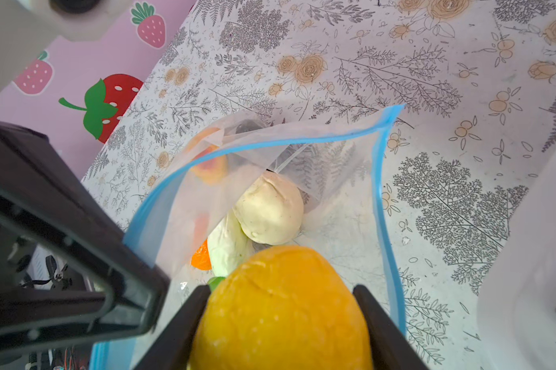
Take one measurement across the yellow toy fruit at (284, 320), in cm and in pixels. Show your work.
Actual size ≈ 4.5 cm
Endpoints: (200, 320), (364, 320)
Apparent size = 364 - 200 = 164 px
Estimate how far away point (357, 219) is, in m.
0.28
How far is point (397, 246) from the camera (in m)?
0.25
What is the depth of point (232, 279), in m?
0.08
